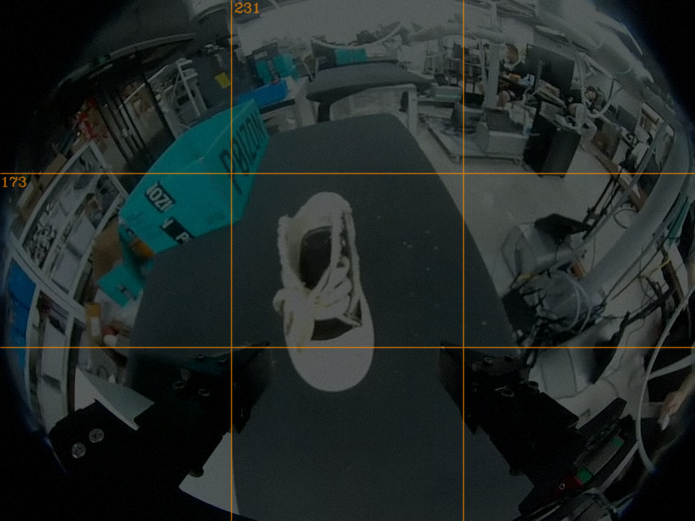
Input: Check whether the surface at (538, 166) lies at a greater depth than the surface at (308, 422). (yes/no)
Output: yes
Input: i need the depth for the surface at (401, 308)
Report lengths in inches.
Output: 10.7
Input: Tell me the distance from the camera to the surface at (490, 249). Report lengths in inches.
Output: 44.9
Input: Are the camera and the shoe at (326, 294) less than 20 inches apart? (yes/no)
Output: yes
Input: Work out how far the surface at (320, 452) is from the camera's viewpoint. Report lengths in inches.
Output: 7.5
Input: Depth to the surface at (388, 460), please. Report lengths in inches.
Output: 7.0
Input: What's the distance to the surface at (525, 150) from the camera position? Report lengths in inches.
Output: 59.2
